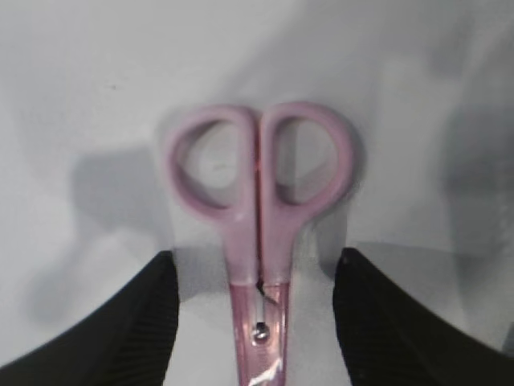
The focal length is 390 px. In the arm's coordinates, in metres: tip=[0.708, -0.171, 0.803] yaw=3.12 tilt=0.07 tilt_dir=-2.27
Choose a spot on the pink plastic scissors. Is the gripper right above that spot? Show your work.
Pink plastic scissors: pixel (259, 201)
Spot straight below the gripper: (254, 260)
Offset right in the picture ≈ 0.002 m
Offset up in the picture ≈ 0.020 m
Picture right, in the arm's axes = (cos(yaw), sin(yaw)) = (cos(3.12), sin(3.12)) = (-1.000, 0.022)
Picture up, in the arm's axes = (-sin(yaw), cos(yaw)) = (-0.022, -1.000)
Move = offset right * picture right + offset up * picture up = 0.002 * (-1.000, 0.022) + 0.020 * (-0.022, -1.000) = (-0.002, -0.020) m
New position = tip + move = (0.708, -0.171) + (-0.002, -0.020) = (0.706, -0.191) m
Length of the move = sqrt((-0.002)^2 + (-0.020)^2) = 0.02010 m
Lined up (within 0.02 m)? 0.02010 >= 0.02, so no
